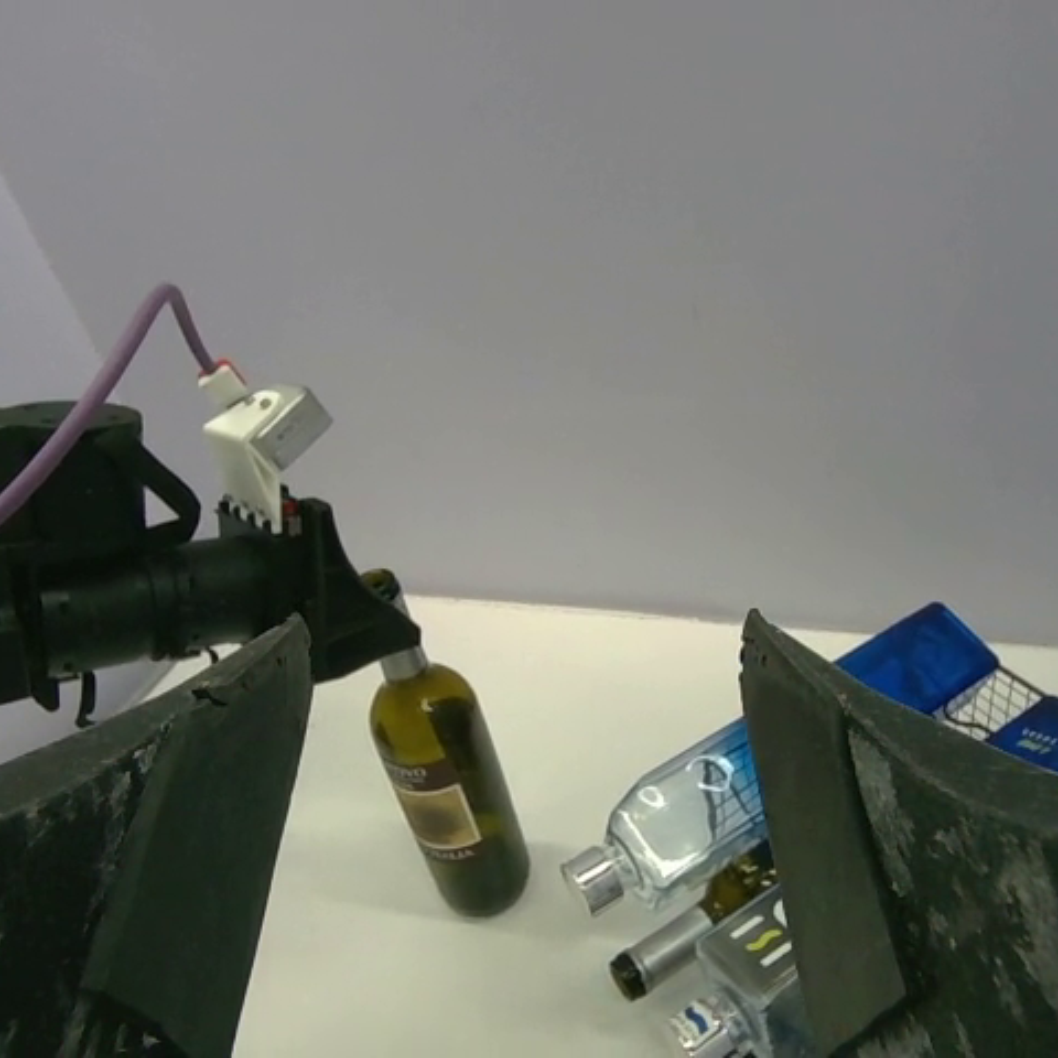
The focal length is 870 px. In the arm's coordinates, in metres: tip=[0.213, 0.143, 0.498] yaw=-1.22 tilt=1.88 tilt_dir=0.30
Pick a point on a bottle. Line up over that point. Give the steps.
Bottle: pixel (428, 721)
Going straight down, the gripper lands: below the image
Offset right in the image ≈ -0.128 m
Offset up in the image ≈ 0.287 m
Image right, in the arm's axes = (cos(yaw), sin(yaw)) = (cos(-1.22), sin(-1.22)) = (0.344, -0.939)
Image up, in the arm's axes = (-sin(yaw), cos(yaw)) = (0.939, 0.344)
Move = offset right * image right + offset up * image up = -0.128 * (0.344, -0.939) + 0.287 * (0.939, 0.344) = (0.225, 0.219) m
New position = tip + move = (0.213, 0.143) + (0.225, 0.219) = (0.438, 0.362) m
Distance to move = sqrt(0.225^2 + 0.219^2) = 0.314 m
Lined up before the move (within 0.02 m)? 0.314 >= 0.02, so no
